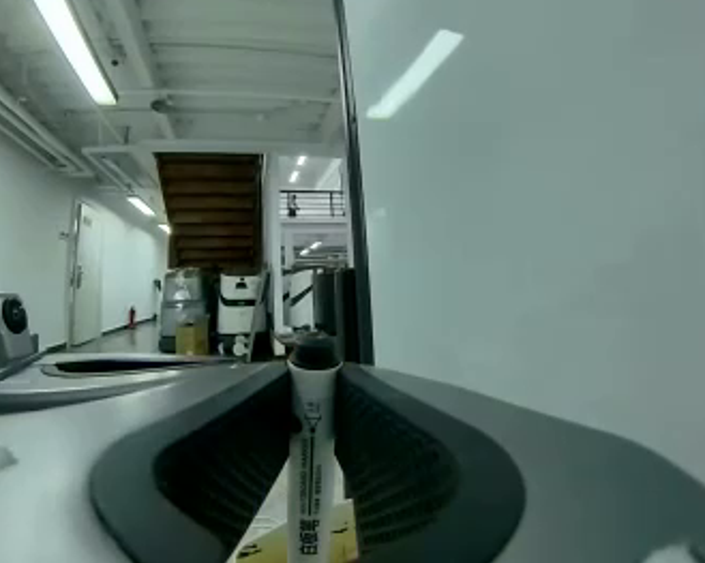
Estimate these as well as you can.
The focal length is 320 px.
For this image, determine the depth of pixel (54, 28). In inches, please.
35.1
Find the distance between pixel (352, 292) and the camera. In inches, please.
9.5
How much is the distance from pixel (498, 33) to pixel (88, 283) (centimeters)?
467.3
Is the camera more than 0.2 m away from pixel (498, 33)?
No
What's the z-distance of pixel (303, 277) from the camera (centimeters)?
336.0
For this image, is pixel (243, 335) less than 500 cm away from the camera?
Yes
